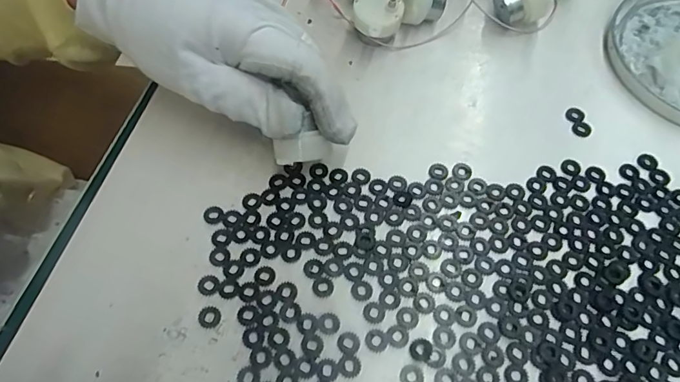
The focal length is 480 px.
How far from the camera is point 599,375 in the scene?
21.6 centimetres

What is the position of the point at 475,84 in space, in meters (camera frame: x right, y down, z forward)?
(0.088, -0.069, 0.307)

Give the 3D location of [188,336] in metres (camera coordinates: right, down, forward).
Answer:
(-0.072, 0.069, 0.226)

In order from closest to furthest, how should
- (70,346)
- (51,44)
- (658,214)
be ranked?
(70,346) → (658,214) → (51,44)

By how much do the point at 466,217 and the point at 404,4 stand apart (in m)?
0.147

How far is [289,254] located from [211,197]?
55mm

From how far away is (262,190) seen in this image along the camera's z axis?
0.872 feet

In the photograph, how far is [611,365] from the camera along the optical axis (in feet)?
0.718

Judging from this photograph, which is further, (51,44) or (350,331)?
(51,44)

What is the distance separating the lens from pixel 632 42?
0.323 m

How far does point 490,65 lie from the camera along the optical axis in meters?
0.315

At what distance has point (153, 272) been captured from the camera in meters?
0.240

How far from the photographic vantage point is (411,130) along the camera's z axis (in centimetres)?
28.8

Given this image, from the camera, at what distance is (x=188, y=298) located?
0.234 metres

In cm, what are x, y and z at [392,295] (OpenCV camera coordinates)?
(2.6, 5.2, 23.6)

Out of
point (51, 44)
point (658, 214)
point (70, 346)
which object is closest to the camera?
point (70, 346)

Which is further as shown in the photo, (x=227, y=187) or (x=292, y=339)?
(x=227, y=187)

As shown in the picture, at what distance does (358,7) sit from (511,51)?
0.108 m

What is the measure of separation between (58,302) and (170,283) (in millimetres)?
55

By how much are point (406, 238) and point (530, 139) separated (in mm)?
100

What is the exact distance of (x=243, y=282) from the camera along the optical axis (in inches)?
9.42

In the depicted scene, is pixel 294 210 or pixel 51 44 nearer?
pixel 294 210

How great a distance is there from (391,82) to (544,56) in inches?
4.21
